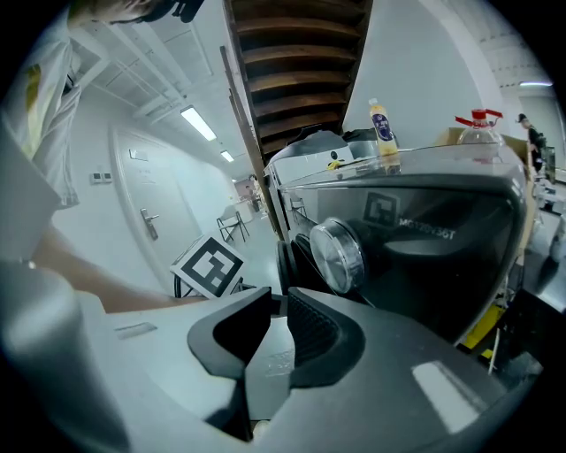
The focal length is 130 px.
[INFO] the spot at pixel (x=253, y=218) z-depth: 3843 millimeters
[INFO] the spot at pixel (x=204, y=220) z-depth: 2201 millimeters
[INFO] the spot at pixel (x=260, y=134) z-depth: 1327 millimeters
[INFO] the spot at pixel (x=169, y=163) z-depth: 1568 millimeters
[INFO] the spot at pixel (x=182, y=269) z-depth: 113 millimeters
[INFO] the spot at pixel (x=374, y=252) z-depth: 73 millimeters
